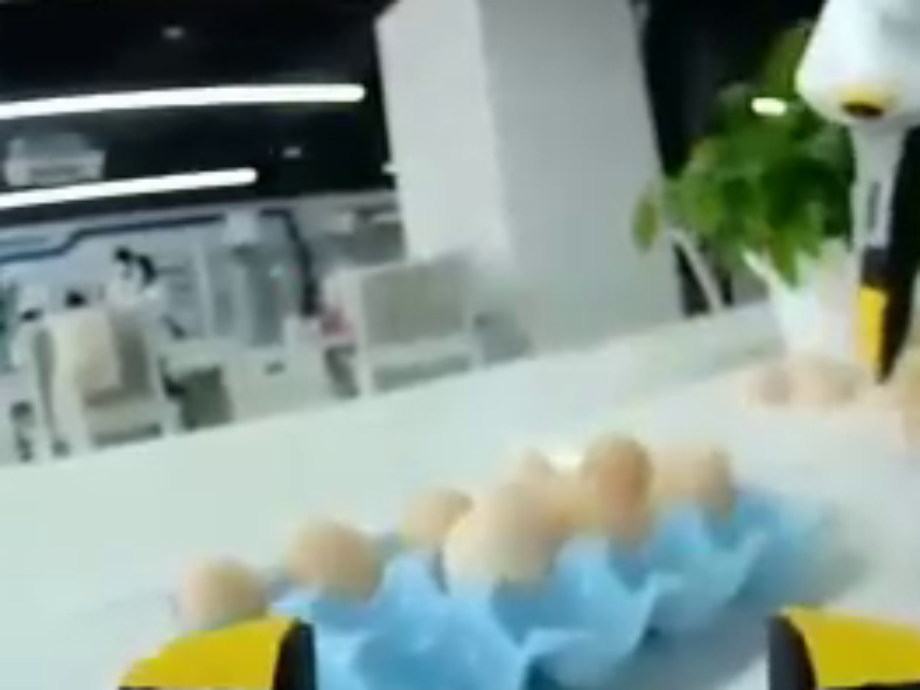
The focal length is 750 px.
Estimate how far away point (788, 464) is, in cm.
33.8
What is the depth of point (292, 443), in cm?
77.8
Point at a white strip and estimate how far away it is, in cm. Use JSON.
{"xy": [229, 176], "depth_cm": 515.9}
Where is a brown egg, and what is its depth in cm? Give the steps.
Pixel: (501, 544)
Edges: (449, 532), (557, 532)
Span in pixels = 557 − 449 = 108 px
Real span ≈ 3.9 cm
Distance = focal length × real span ÷ span in pixels = 750 × 3.9 ÷ 108 = 27.1 cm
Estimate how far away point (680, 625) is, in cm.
23.2
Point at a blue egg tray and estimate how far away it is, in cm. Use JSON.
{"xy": [421, 660], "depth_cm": 20.8}
